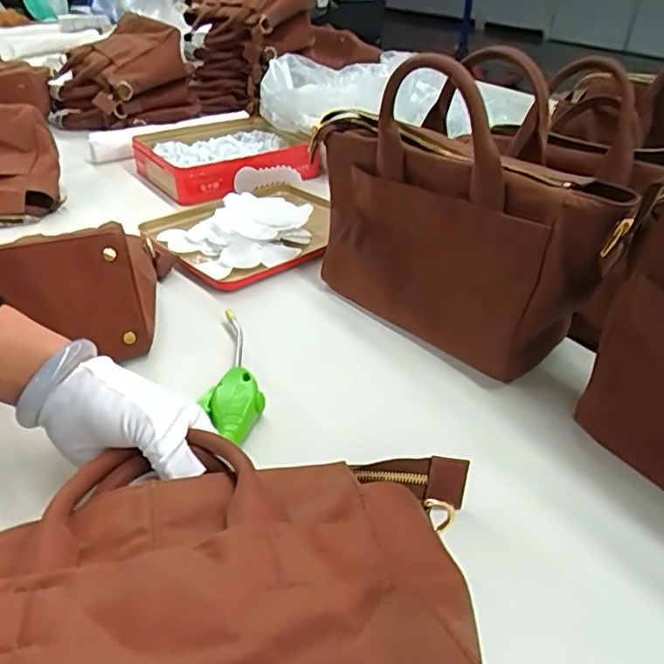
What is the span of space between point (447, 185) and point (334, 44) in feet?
4.263

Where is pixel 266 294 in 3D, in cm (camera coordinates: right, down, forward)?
(-7.0, -4.0, 61.2)

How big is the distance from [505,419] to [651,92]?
15.62 inches

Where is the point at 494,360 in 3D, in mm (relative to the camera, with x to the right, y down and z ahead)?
(142, 25, 494)

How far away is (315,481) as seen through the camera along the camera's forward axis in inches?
13.27

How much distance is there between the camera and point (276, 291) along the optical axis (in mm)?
617

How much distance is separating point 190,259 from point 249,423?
0.288m

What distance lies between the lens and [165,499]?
1.042 feet

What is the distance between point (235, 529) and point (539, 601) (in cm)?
19.6

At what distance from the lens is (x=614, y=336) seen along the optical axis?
402 mm

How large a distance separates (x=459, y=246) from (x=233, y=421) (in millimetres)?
242

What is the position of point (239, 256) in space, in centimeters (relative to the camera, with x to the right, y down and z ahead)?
(-10.5, -8.6, 65.0)

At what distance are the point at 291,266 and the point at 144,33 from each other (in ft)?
2.338

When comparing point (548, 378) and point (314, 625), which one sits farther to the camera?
point (548, 378)

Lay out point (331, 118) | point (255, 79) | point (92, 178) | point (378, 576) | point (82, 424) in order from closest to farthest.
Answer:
point (378, 576) < point (82, 424) < point (331, 118) < point (92, 178) < point (255, 79)

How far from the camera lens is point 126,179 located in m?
0.911

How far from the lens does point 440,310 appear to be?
1.744 feet

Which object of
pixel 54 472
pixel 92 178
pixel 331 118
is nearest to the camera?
pixel 54 472

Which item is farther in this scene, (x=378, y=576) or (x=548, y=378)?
(x=548, y=378)

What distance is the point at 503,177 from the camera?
0.439 meters

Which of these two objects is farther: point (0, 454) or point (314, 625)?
point (0, 454)

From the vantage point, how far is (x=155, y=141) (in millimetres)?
912

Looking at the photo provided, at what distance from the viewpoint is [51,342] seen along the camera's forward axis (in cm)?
36.1
